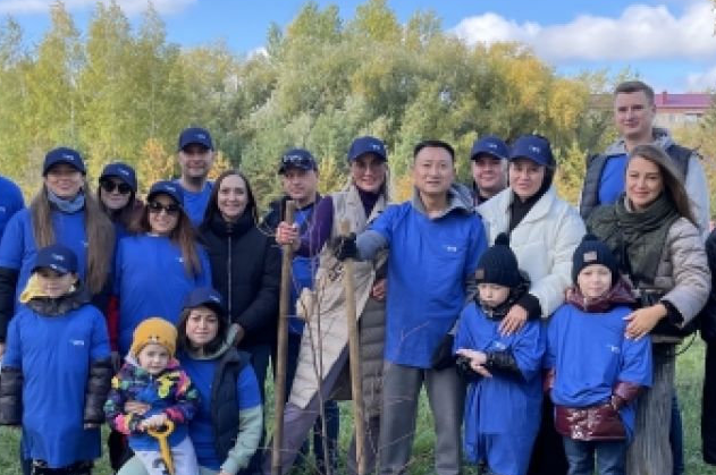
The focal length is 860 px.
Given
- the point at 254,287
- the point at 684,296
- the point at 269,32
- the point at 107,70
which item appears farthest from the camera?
the point at 269,32

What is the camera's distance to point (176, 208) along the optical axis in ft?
15.1

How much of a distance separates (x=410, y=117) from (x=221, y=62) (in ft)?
32.7

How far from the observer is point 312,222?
471 cm

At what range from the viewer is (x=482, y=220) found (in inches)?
181

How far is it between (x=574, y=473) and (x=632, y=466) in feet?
0.98

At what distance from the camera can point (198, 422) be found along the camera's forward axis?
437cm

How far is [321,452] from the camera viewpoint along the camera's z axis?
216 inches

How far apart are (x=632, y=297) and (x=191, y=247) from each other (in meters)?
2.28

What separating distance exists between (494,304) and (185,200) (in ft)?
7.22

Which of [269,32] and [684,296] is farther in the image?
[269,32]

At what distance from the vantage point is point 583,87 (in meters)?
42.3

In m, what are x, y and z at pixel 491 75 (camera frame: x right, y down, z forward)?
(6.25, -7.55, 40.35)

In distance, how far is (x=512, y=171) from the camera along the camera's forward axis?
4448 mm

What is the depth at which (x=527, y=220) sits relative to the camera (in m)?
4.42

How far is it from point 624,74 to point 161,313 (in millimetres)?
43713

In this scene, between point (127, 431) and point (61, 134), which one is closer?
point (127, 431)

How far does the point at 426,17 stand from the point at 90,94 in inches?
873

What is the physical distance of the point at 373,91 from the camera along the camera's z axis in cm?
3741

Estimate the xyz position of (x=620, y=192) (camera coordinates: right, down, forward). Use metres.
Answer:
(1.40, -0.24, 4.59)

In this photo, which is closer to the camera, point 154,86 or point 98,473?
point 98,473

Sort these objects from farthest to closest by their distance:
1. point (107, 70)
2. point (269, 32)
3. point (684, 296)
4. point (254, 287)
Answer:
point (269, 32), point (107, 70), point (254, 287), point (684, 296)

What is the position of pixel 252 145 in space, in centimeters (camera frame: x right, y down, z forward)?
(-422, -367, 3451)
